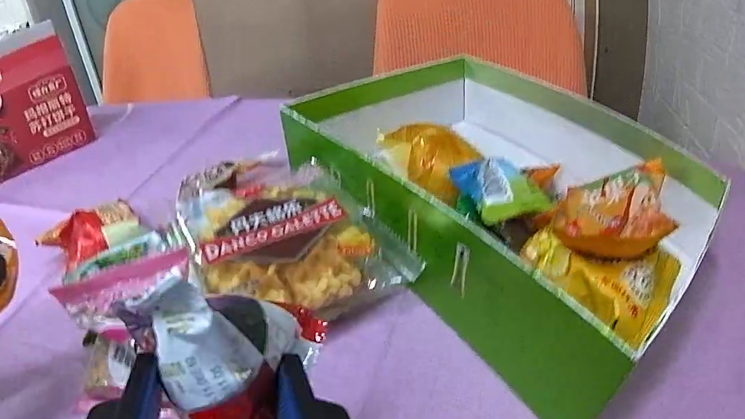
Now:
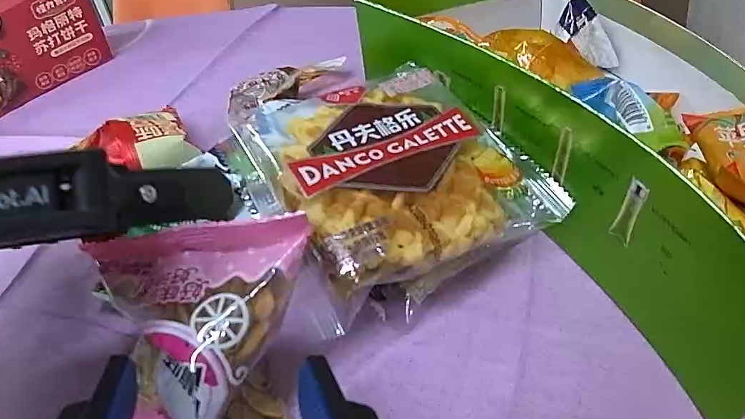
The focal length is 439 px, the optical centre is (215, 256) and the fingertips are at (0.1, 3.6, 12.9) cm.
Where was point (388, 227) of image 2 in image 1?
[260, 287]
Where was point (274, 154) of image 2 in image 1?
[194, 236]
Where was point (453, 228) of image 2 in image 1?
[312, 287]
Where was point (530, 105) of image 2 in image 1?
[392, 194]
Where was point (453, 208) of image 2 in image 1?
[316, 273]
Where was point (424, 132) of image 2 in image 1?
[302, 219]
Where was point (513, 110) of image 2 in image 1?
[380, 197]
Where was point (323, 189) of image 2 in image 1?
[220, 261]
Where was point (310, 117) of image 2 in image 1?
[223, 208]
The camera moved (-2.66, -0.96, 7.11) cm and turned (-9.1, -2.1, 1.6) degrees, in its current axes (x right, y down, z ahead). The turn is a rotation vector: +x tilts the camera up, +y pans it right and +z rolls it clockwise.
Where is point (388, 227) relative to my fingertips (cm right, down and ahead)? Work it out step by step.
Same point in image 1: (260, 287)
Lens distortion: small
Corrected for the turn = (260, 287) rotated by (9.1, 2.1, -1.6) degrees = (276, 216)
Disparity in x = 276 - 388 = -112 px
Pixels from centre = 276 - 215 = 61 px
Depth = (focal length × move right - pixels from centre × move ahead) / disparity = (439 × (-2.66) - 61 × 7.11) / (-112) = (-1167.74 - 433.71) / (-112) = -1601.45 / (-112) = 14.3 cm
Right of the camera ≈ 6.0 cm
Down from the camera ≈ -1.0 cm
From the fingertips = (right, down, depth) - fingertips = (6.0, -1.0, 14.3) - (0.1, 3.6, 12.9) = (5.9, -4.6, 1.4) cm
Between the fingers? no
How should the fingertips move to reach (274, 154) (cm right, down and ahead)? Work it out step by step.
Same point in image 1: (194, 236)
Lens distortion: small
Corrected for the turn = (194, 236) rotated by (9.1, 2.1, -1.6) degrees = (208, 165)
Disparity in x = 208 - 274 = -66 px
Pixels from centre = 208 - 215 = -7 px
Depth = (focal length × move right - pixels from centre × move ahead) / disparity = (439 × (-2.66) - (-7) × 7.11) / (-66) = (-1167.74 - (-49.77)) / (-66) = -1117.97 / (-66) = 16.9 cm
Right of the camera = (x - centre x) × depth / focal length = (274 - 215) × 16.9 / 439 = 2.3 cm
Down from the camera = (y - centre y) × depth / focal length = (154 - 256) × 16.9 / 439 = -3.9 cm
From the fingertips = (right, down, depth) - fingertips = (2.3, -3.9, 16.9) - (0.1, 3.6, 12.9) = (2.2, -7.5, 4.0) cm
Between the fingers? no
